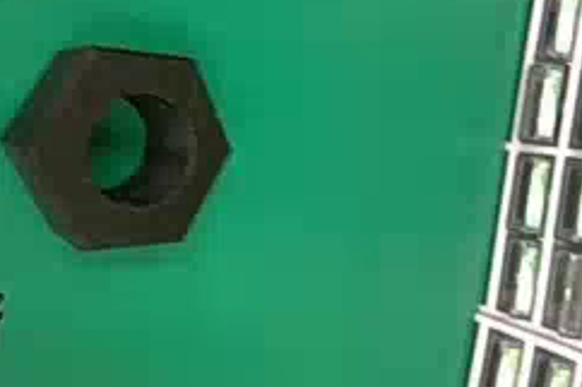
Is the nut at (x=56, y=147) more than 200 millimeters wide, edge to edge?

No.

Tell me the distance from the camera to the nut at (x=56, y=147).

Looks like 205 millimeters.

